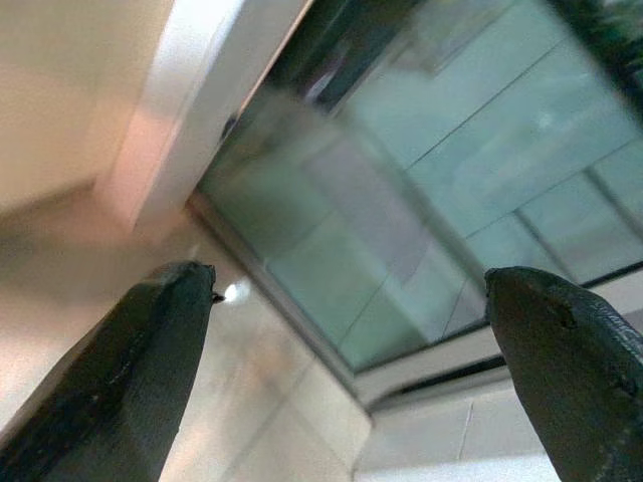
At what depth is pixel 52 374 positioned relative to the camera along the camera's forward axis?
2.41 inches

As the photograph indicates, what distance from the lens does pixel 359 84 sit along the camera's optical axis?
2.688ft

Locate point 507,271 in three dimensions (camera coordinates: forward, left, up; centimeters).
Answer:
(9.4, -4.3, -0.8)

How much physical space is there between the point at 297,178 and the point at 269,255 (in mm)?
245

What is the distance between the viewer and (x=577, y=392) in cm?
6.8

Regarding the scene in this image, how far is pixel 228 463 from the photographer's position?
0.773 m

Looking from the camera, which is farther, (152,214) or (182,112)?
(152,214)

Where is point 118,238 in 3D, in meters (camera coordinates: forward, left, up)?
(0.843, 0.420, -0.003)

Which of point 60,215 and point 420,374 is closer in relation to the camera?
point 60,215

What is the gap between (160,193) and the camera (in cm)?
85.1

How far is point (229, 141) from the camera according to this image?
0.995 meters

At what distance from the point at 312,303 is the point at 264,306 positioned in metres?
0.215

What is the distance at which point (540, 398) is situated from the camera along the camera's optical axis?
0.262ft

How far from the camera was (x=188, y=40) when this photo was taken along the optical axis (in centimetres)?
61.1

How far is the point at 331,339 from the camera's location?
42.40 inches

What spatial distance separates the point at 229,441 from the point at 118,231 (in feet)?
1.576

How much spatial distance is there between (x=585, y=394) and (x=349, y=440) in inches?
39.13

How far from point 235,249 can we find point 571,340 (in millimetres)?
949

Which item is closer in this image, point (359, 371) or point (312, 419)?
point (312, 419)

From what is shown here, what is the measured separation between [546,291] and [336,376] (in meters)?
0.998

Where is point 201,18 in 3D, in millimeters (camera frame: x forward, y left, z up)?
(586, 172, 315)

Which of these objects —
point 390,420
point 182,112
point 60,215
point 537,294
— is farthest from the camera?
point 390,420

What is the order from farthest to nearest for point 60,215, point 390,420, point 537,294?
point 390,420 → point 60,215 → point 537,294
